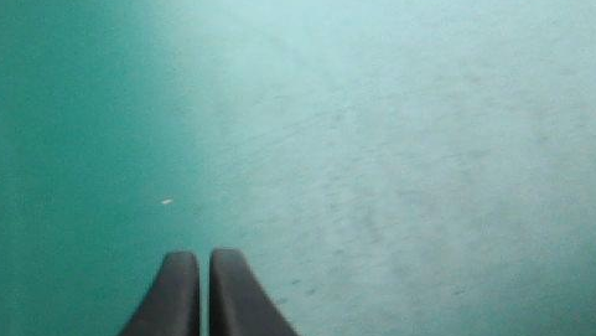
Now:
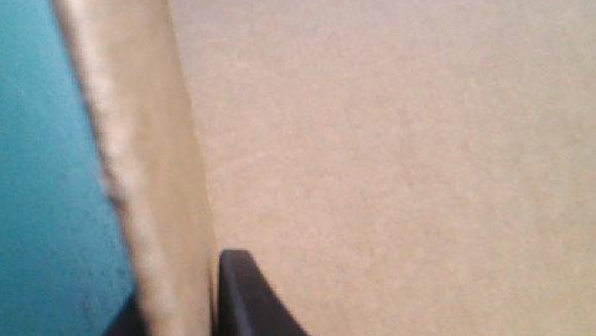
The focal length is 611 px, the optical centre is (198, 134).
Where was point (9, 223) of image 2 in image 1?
[299, 158]
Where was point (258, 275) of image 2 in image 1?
on the gripper
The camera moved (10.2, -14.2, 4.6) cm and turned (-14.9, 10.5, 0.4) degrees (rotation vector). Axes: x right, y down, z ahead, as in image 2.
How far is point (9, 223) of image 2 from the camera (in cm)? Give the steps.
In image 1: (299, 158)
Lens distortion: small
Without the rotation = (299, 158) rotated by (14.9, -10.5, -0.4) degrees = (186, -3)
Shift in y = -3 - 223 = -226 px
Pixels from centre = -3 - 134 = -137 px
Depth = (focal length * move down - pixels from centre * move ahead) / shift = (611 * (-14.2) - (-137) * 4.6) / (-226) = (-8676.2 - (-630.2)) / (-226) = -8046 / (-226) = 35.6 cm
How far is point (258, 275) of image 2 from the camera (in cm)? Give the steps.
In image 1: it moves with the camera, so can't triangulate
Depth ≈ 10.4 cm
